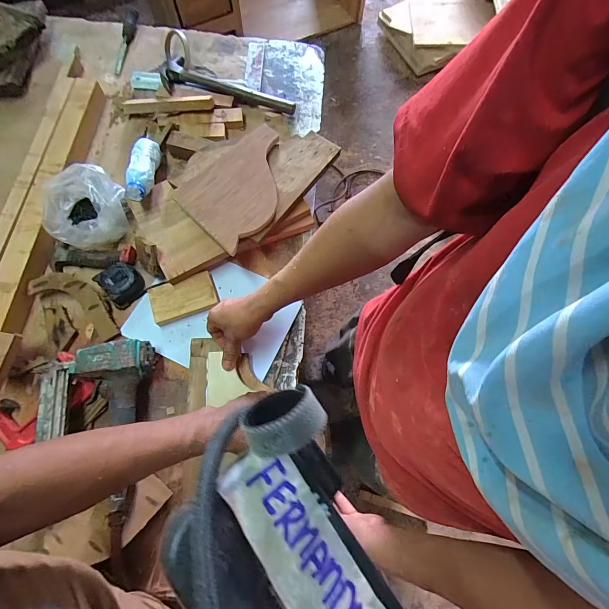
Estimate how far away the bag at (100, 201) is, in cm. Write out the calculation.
Endpoints: (42, 217), (128, 217)
Physical size ≈ 16.3 cm
Size in pixels = 128 - 42 = 86 px
Focal length ≈ 340 px
Distance from the camera = focal length * physical size / size in pixels = 340 * 16.3 / 86 = 64.4 cm
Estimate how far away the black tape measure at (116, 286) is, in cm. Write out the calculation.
Endpoints: (108, 266), (136, 301)
Physical size ≈ 8.4 cm
Size in pixels = sqrt((136 - 108)^2 + (301 - 266)^2) = 45 px
Distance from the camera = focal length * physical size / size in pixels = 340 * 8.4 / 45 = 63.5 cm
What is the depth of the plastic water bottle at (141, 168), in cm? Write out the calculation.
Endpoints: (150, 138), (132, 200)
Physical size ≈ 12.9 cm
Size in pixels = sqrt((150 - 132)^2 + (200 - 138)^2) = 65 px
Distance from the camera = focal length * physical size / size in pixels = 340 * 12.9 / 65 = 67.5 cm
